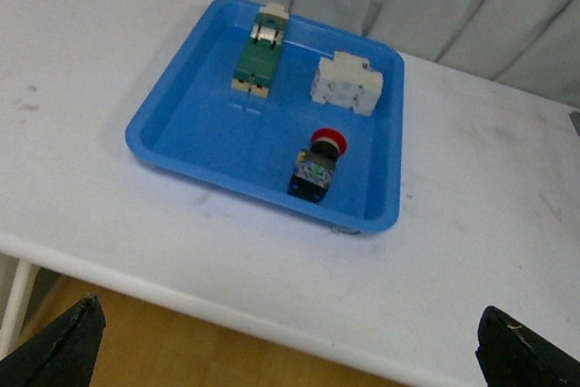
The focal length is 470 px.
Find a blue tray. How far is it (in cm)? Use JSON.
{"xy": [208, 133], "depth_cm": 48.3}
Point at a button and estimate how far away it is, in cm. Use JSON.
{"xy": [317, 163], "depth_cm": 43.9}
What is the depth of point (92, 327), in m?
0.095
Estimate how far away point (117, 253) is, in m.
0.374
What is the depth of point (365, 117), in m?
0.552
